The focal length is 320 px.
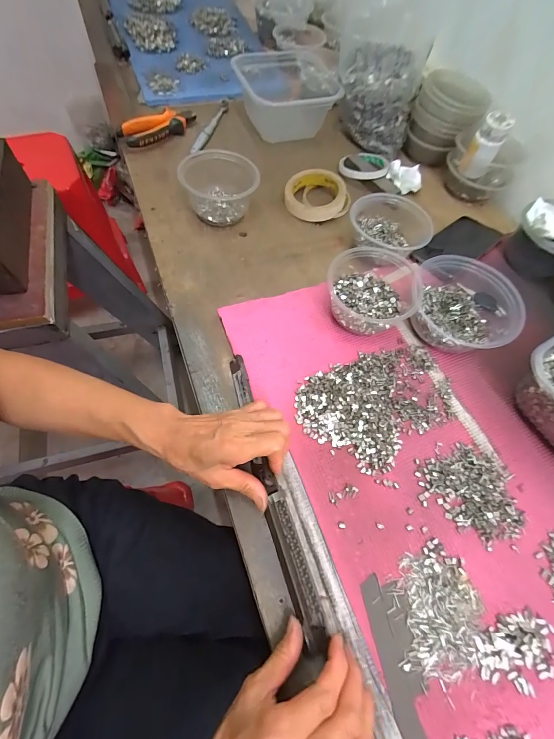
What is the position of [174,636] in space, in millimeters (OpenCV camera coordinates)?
(-137, 357, 434)

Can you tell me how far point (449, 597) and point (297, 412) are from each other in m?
0.223

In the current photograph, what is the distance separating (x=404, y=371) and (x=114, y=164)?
1.508 metres

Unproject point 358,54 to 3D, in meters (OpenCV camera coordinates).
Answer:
(0.146, -0.567, 0.583)

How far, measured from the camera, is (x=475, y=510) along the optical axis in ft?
1.121

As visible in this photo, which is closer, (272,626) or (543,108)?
(272,626)

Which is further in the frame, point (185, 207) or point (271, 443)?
point (185, 207)

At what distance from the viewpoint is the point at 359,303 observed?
0.422 meters

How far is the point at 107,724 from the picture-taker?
1.234 feet

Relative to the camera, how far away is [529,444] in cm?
38.9

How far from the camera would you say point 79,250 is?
0.667 meters

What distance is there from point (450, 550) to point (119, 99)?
0.933m

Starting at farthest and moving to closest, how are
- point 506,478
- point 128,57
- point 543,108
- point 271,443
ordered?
point 128,57 > point 543,108 > point 506,478 > point 271,443

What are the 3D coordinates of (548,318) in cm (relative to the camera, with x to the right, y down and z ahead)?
(41.5, -7.8, 50.3)

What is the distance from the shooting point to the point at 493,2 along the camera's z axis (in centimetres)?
52.3

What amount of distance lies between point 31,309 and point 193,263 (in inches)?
9.32

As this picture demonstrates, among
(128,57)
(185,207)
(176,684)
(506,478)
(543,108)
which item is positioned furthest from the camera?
(128,57)

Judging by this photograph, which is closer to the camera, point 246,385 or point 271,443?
point 271,443

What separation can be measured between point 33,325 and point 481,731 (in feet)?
2.152

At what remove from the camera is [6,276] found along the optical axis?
1.415ft

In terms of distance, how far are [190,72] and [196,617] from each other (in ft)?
3.175

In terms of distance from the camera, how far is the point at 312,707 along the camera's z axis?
0.226 metres

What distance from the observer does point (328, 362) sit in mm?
407
